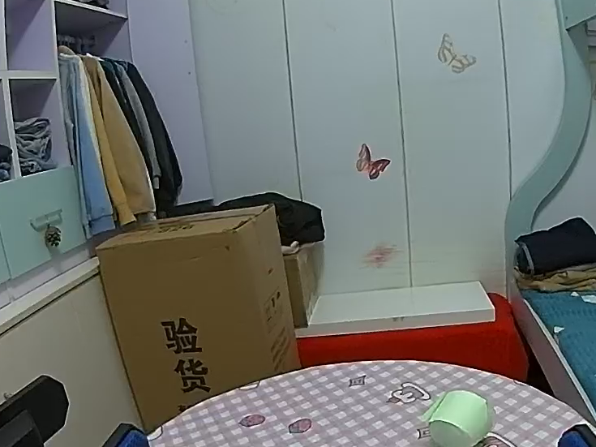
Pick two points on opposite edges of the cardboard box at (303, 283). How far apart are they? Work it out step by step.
True size ≈ 29.1 cm
Edges: (303, 245), (303, 328)
Apparent size = 328 − 245 = 83 px
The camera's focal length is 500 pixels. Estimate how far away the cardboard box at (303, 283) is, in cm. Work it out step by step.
Depth = focal length × true size / apparent size = 500 × 29.1 / 83 = 175.3 cm
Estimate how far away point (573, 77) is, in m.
1.624
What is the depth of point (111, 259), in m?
1.244
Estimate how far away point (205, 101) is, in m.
1.790
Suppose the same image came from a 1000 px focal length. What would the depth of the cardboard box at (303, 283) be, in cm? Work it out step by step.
Depth = focal length × true size / apparent size = 1000 × 29.1 / 83 = 350.6 cm
